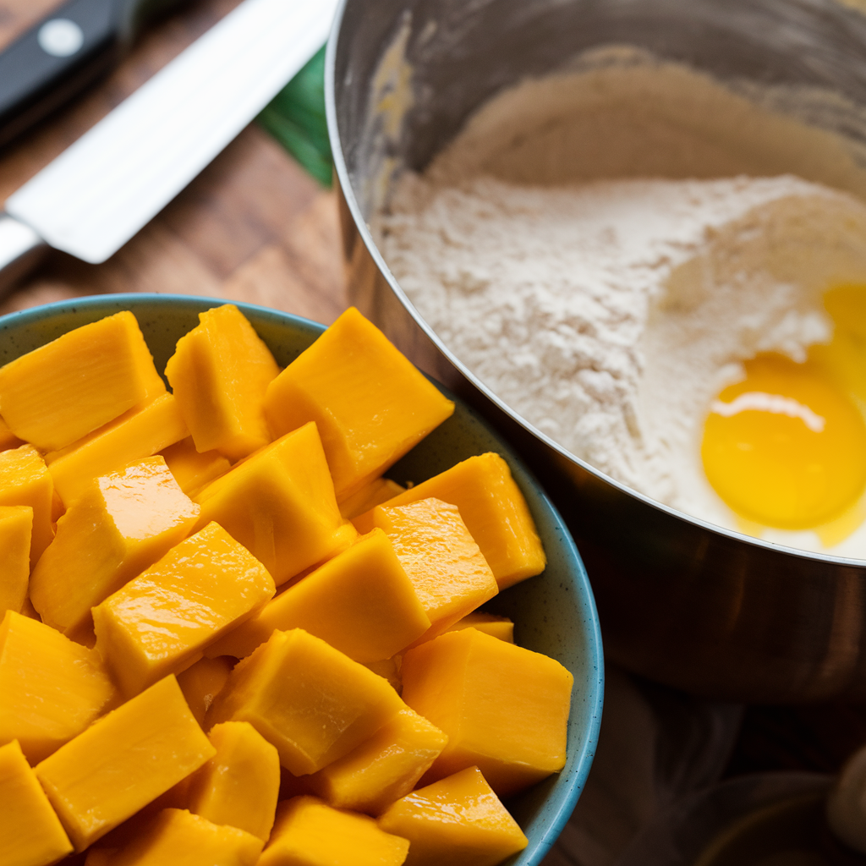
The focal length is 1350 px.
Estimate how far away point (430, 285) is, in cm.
31.6
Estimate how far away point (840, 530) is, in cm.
31.0
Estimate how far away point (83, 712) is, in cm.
22.2
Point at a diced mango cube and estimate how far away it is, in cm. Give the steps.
Position in the image: (345, 607)
Edges: (212, 649), (412, 589)
Apparent size = √((412 - 212)² + (649 - 589)²) = 209 px
Real size ≈ 3.6 cm
Distance = focal length × real size / apparent size = 1350 × 3.6 / 209 = 23.3 cm
